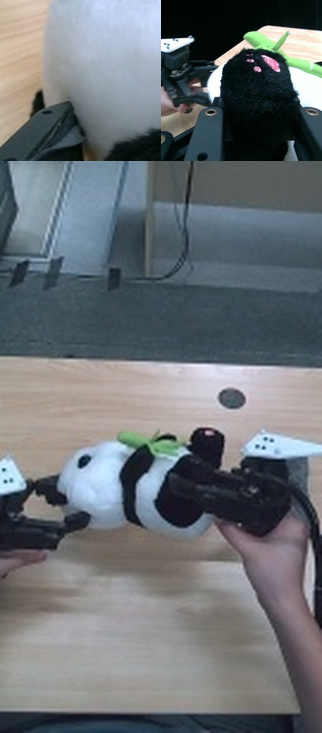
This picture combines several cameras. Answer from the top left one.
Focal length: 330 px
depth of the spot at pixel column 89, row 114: 8.9 cm
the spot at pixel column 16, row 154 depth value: 7.2 cm
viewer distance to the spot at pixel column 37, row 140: 7.7 cm
